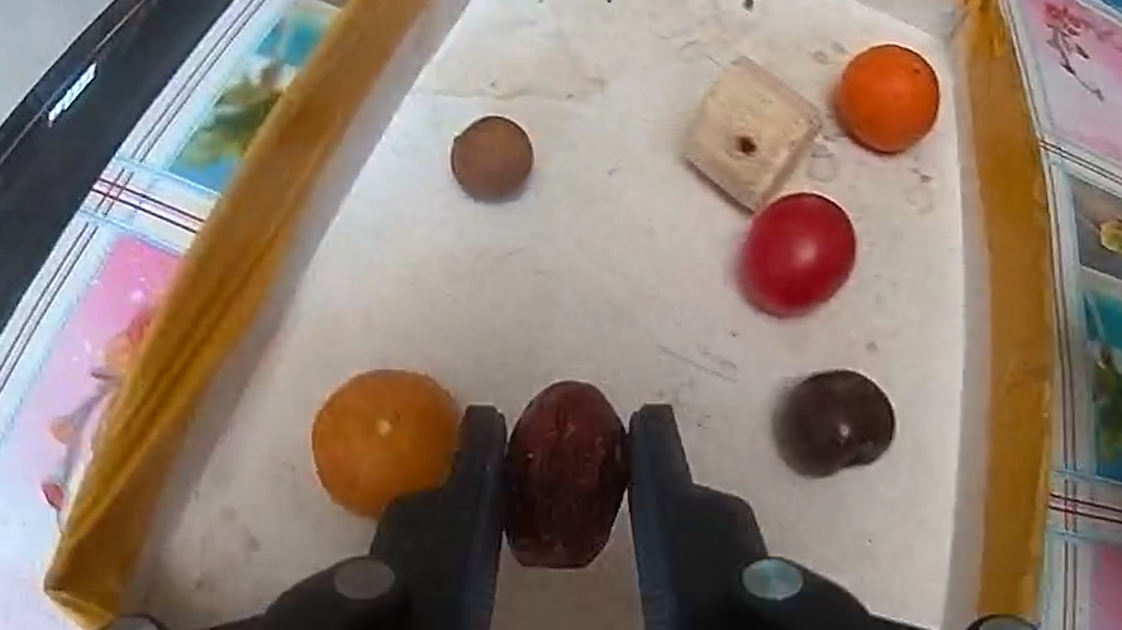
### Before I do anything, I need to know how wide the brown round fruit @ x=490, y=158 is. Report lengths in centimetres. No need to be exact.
2 cm

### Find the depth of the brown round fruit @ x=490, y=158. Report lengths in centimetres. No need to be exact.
20 cm

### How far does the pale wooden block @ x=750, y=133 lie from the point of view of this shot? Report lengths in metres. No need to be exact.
0.20 m

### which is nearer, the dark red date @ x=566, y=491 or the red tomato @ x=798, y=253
the dark red date

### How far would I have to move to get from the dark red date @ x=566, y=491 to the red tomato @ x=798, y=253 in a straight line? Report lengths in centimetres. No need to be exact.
10 cm

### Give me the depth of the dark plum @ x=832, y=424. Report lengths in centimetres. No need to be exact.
17 cm

